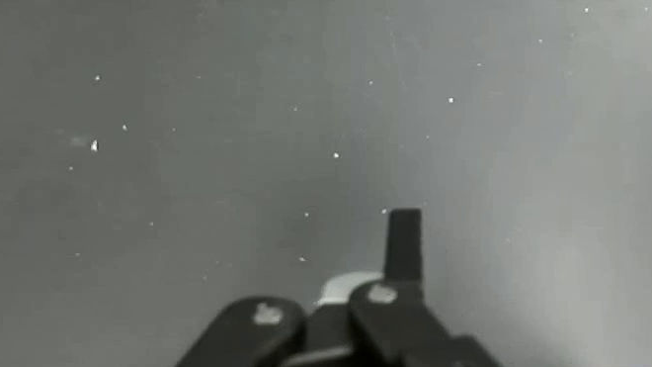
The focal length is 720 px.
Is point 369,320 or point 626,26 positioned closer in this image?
point 369,320

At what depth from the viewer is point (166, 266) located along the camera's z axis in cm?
29.5

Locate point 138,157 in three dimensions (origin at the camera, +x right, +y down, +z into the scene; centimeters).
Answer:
(-7.5, -1.1, 30.7)

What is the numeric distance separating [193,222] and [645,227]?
0.627 ft

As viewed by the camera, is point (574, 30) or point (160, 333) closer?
point (160, 333)

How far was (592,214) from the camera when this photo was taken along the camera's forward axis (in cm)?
30.3

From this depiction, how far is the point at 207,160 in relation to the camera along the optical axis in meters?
0.307

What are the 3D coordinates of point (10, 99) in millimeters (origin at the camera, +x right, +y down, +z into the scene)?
(-126, -34, 313)

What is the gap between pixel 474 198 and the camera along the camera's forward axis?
0.997ft

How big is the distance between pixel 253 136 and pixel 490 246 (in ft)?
0.360

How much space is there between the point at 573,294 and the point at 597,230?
3.0 centimetres

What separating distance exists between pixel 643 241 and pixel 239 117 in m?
0.181

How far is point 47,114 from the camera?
1.020 feet

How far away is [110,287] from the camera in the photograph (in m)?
0.293

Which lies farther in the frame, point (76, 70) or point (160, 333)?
point (76, 70)

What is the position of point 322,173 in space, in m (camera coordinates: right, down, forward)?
(-0.001, -0.004, 0.306)

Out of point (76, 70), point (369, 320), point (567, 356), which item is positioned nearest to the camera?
point (369, 320)

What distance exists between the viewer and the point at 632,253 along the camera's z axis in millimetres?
298

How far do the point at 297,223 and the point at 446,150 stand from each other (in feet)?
0.231

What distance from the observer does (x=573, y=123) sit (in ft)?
1.029

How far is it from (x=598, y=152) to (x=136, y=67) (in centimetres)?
20.3

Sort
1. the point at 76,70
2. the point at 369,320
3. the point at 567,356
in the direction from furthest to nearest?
the point at 76,70 → the point at 567,356 → the point at 369,320

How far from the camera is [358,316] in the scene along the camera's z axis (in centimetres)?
11.8
